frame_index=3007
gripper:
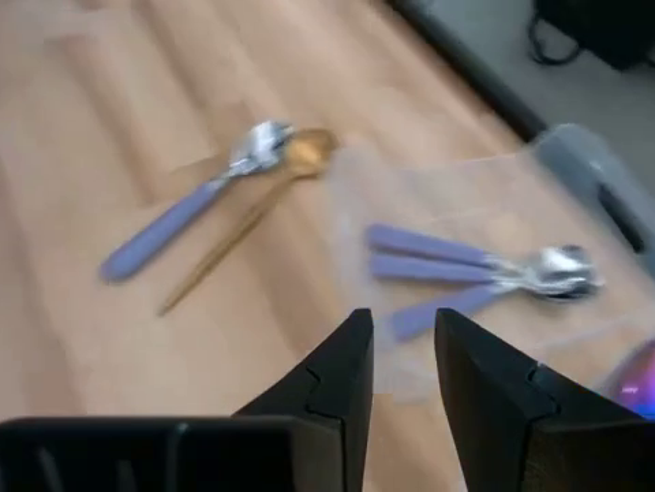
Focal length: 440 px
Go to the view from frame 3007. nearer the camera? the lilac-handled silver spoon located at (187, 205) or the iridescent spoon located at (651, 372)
iridescent spoon

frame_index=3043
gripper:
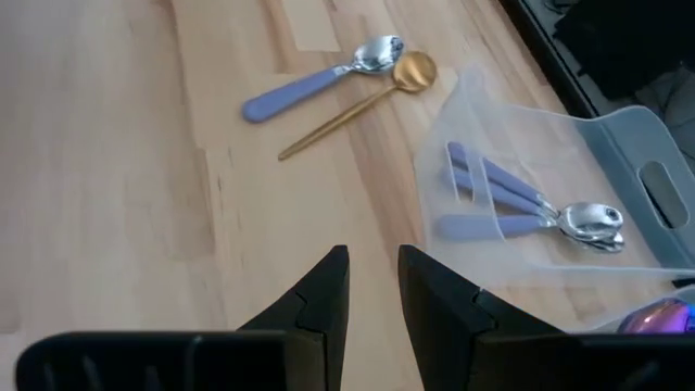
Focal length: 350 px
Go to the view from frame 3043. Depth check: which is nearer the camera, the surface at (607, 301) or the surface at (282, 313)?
surface at (282, 313)

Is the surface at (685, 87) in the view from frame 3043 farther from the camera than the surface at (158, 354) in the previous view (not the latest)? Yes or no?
Yes.

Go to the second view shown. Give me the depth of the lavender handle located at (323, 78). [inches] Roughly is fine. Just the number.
11

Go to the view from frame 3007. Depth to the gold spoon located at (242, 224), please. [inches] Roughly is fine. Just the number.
12

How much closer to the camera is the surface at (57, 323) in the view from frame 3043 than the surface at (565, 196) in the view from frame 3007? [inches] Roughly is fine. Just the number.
8

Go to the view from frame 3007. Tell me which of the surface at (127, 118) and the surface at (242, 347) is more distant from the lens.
surface at (127, 118)

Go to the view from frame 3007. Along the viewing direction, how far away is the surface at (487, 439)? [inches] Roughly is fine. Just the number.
3

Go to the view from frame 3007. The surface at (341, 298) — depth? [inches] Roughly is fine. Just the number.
11

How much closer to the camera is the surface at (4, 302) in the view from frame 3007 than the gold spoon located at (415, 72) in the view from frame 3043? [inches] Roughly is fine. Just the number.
2

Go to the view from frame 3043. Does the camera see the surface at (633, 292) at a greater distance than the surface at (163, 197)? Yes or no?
Yes.

